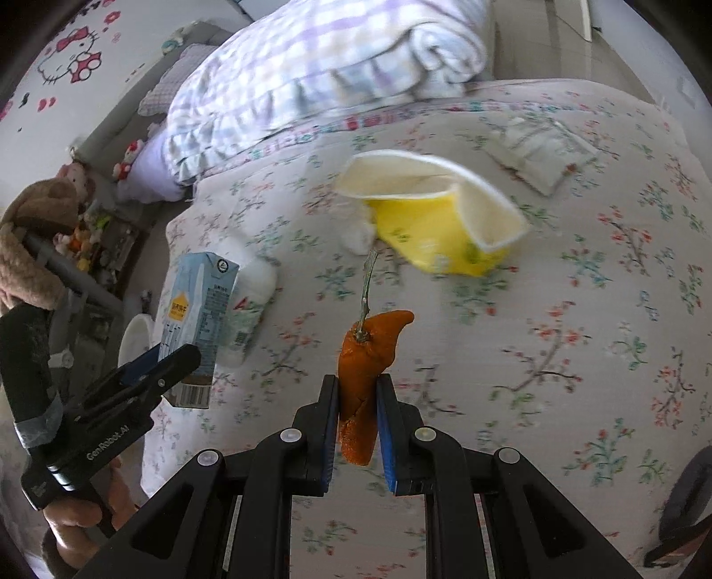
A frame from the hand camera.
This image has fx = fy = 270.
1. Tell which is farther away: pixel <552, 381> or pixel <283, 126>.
pixel <283, 126>
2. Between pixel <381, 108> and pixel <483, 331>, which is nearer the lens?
pixel <483, 331>
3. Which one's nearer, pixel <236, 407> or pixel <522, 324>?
pixel <522, 324>
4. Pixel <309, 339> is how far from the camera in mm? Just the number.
219
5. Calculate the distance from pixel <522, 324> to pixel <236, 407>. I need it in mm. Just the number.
250
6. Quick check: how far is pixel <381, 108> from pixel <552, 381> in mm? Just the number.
323
